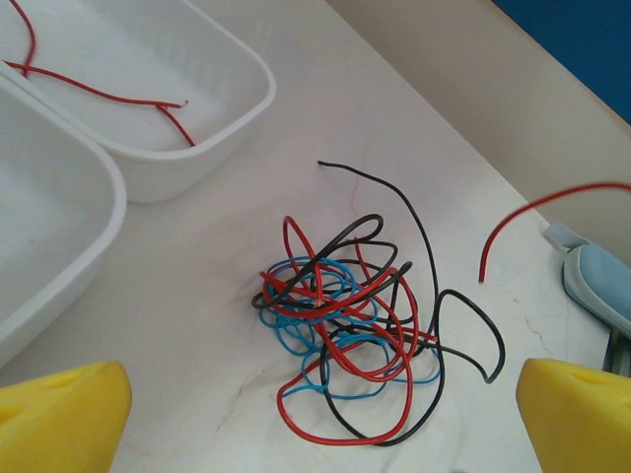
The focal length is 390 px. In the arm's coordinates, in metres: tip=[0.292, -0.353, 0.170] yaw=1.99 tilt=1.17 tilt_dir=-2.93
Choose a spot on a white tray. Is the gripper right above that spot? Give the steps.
White tray: pixel (159, 49)
Spot straight below the gripper: (196, 465)
Offset right in the picture ≈ -0.098 m
Offset up in the picture ≈ 0.312 m
Picture right, in the arm's axes = (cos(yaw), sin(yaw)) = (cos(1.99), sin(1.99)) = (-0.407, 0.913)
Picture up, in the arm's axes = (-sin(yaw), cos(yaw)) = (-0.913, -0.407)
Move = offset right × picture right + offset up × picture up = -0.098 × (-0.407, 0.913) + 0.312 × (-0.913, -0.407) = (-0.245, -0.216) m
Goal = tip + move = (0.292, -0.353) + (-0.245, -0.216) = (0.047, -0.569) m
Distance to move = √((-0.245)² + (-0.216)²) = 0.327 m
Lined up (within 0.02 m)? 0.327 ≥ 0.02, so no
